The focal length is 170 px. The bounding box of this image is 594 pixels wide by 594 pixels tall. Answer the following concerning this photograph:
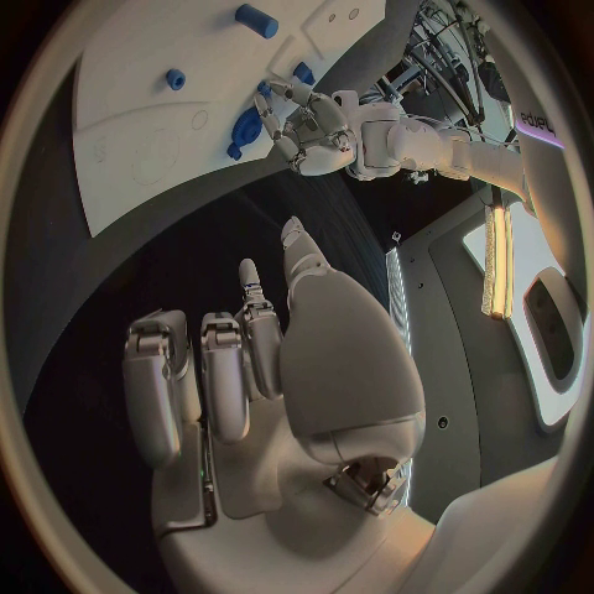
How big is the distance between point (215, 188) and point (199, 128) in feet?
0.577

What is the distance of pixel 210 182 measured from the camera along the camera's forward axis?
10.91 inches

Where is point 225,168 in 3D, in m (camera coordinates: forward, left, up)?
(0.283, 0.135, 0.208)

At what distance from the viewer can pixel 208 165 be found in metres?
0.219

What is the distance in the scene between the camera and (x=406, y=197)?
6.474 feet

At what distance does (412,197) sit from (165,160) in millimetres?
2859

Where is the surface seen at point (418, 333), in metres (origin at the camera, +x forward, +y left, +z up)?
(1.355, -1.247, -0.286)

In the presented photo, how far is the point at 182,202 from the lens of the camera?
0.798ft

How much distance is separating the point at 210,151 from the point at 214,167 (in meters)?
0.042

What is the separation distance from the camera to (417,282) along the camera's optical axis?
1.676m

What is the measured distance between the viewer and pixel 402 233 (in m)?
2.218

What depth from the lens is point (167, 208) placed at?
0.709ft

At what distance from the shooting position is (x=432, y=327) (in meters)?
1.272

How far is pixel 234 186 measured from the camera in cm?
38.1

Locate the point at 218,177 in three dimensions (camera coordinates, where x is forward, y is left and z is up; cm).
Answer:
(28.7, 15.1, 19.6)
